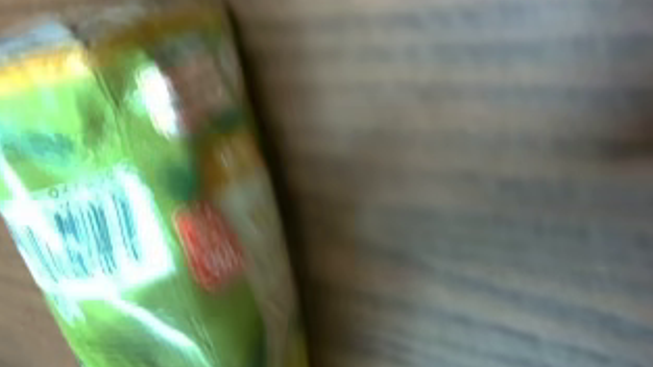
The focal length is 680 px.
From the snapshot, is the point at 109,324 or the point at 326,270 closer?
the point at 109,324

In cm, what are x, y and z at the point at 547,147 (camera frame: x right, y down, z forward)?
(4.1, -0.6, 13.6)

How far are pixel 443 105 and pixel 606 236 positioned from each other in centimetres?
3.9

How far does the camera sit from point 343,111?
0.489 ft

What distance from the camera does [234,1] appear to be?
15.1 cm

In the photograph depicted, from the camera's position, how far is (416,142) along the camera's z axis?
0.476 feet

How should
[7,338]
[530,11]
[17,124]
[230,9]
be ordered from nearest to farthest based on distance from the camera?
[17,124] < [530,11] < [230,9] < [7,338]

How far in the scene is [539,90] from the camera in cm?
13.4

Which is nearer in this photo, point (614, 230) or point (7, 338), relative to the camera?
point (614, 230)

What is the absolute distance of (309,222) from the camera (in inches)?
6.27

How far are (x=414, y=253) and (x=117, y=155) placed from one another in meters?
0.07

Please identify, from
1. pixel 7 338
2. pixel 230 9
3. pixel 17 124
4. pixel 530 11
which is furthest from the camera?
pixel 7 338

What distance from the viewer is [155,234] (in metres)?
0.12

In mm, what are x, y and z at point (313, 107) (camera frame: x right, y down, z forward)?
(-3, -16, 151)

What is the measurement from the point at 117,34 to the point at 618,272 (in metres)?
0.10

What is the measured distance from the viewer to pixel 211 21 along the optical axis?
137 millimetres

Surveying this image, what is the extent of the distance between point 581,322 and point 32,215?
0.11 metres

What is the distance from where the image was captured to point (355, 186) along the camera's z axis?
153 millimetres

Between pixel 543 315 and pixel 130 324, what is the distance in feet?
0.28

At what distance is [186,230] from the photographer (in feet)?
0.39

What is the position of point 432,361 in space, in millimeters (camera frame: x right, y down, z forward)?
(24, 41, 157)

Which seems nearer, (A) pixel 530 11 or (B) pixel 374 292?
(A) pixel 530 11

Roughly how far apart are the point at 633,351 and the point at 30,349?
0.17m
